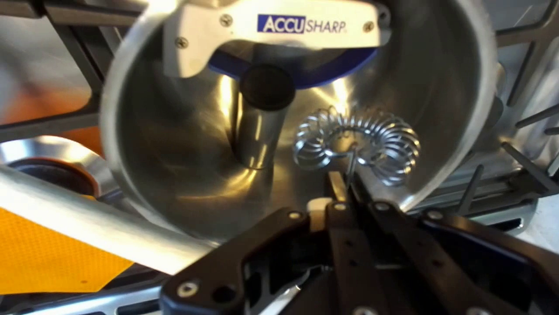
Tell me how far into the scene the black-topped metal cylinder near (261,128) sits, measured from the camera.
a) 796 millimetres b) 518 millimetres c) 337 millimetres d) 220 millimetres
Answer:
d
Looking at this photo, is the spot at (85,178) or the spot at (82,25) farther from where the picture was taken?
a) the spot at (82,25) b) the spot at (85,178)
Answer:
b
Given the spot at (431,204) and the spot at (284,218), return the one closer to the camera.
a) the spot at (284,218) b) the spot at (431,204)
Answer:
a
So how far away from us is the spot at (403,214) in this picture?
a) 87 millimetres b) 125 millimetres
Answer:
b
How far is the spot at (69,84) from where the picture was taken?
a) 170 millimetres b) 241 millimetres
Answer:
b
